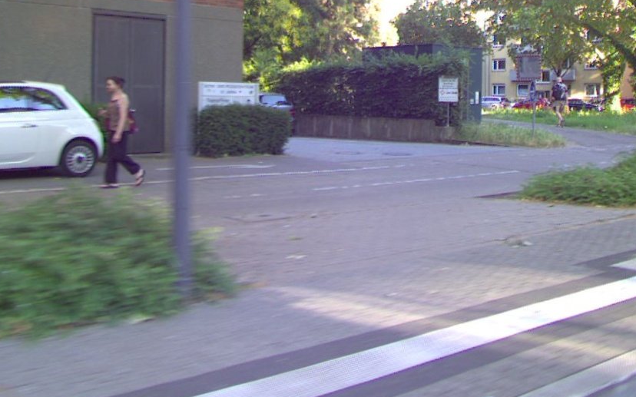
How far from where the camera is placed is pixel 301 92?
94.3ft

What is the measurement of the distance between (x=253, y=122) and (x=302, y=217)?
8.21 meters

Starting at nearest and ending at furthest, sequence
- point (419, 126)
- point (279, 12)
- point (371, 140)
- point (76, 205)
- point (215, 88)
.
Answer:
point (76, 205)
point (215, 88)
point (371, 140)
point (419, 126)
point (279, 12)

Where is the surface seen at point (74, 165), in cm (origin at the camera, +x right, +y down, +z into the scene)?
(-386, -52, 1228)

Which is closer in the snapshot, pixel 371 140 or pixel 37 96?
pixel 37 96

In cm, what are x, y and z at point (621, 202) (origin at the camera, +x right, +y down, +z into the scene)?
(357, 4, 892)

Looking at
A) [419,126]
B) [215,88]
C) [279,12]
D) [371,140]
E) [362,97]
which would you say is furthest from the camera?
[279,12]

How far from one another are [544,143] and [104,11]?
39.4ft

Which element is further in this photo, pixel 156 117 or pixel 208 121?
pixel 156 117

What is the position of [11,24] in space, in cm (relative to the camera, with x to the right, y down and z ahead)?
(-610, -334, 1511)

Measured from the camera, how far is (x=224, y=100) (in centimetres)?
1705

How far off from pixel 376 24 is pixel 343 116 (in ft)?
60.0

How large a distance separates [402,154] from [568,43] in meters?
47.0

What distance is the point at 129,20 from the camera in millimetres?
16550

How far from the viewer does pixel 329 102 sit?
2757cm

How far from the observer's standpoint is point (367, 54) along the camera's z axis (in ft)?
86.6

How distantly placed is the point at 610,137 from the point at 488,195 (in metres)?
14.1

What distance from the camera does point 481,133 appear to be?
2267cm

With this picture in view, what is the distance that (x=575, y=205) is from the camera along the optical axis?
28.7 ft

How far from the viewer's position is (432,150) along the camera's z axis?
1814cm

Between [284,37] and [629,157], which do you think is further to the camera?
[284,37]

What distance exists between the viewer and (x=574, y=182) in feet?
31.5

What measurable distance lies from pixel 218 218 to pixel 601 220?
418cm
